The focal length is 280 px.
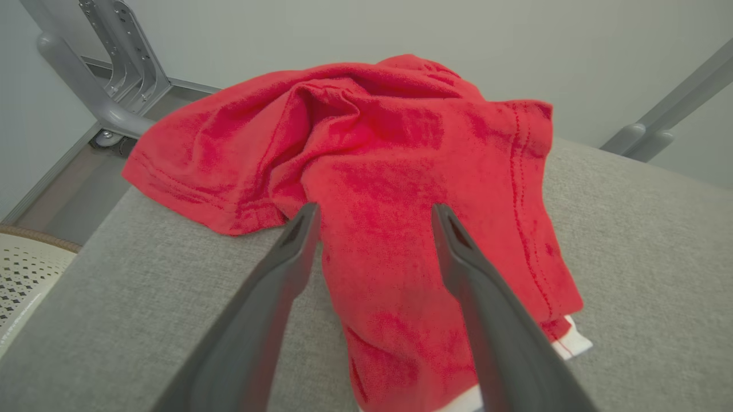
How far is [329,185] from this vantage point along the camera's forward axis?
0.393ft

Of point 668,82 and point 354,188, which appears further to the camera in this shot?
point 668,82

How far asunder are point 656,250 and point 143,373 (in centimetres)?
30.4

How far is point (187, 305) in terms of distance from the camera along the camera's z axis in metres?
0.137

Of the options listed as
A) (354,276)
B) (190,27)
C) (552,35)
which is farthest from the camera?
(190,27)

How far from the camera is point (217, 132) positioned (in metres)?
0.171

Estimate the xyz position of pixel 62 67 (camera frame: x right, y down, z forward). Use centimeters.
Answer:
(-48.2, -20.7, 41.3)

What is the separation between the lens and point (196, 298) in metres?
0.139

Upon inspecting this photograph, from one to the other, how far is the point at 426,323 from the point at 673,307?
163 mm

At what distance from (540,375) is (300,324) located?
10.8cm

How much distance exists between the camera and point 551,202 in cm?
19.1

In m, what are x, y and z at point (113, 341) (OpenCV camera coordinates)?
(-0.120, 0.069, 0.127)

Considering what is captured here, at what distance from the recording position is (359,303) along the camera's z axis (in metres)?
0.107

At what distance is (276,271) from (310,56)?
20.30 inches

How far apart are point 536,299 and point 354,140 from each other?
112 mm

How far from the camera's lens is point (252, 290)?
0.069 m

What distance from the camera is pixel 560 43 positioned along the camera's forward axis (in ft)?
1.308

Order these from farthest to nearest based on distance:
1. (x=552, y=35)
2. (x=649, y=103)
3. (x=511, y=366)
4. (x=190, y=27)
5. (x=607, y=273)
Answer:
(x=190, y=27), (x=649, y=103), (x=552, y=35), (x=607, y=273), (x=511, y=366)

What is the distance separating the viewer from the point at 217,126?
171 mm

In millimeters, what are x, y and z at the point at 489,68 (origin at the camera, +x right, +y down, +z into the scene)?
(203, -212, 454)

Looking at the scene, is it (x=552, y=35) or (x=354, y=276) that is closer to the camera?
(x=354, y=276)

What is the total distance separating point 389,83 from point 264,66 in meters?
0.486

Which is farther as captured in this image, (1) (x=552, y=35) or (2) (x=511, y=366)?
(1) (x=552, y=35)
